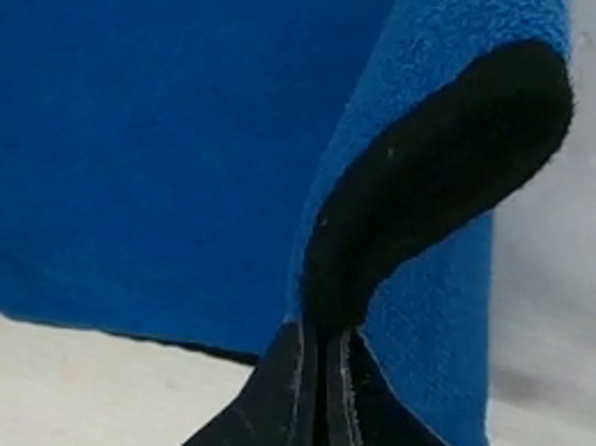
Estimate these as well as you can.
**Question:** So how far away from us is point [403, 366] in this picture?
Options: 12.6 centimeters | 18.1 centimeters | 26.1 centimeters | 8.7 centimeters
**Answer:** 18.1 centimeters

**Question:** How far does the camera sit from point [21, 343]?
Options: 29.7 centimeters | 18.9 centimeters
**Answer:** 29.7 centimeters

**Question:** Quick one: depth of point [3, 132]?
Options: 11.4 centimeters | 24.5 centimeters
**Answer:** 24.5 centimeters

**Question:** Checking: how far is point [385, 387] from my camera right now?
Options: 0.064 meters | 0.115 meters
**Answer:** 0.115 meters

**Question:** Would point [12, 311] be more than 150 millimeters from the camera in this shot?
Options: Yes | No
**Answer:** Yes

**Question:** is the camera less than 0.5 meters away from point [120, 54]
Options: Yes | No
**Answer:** Yes

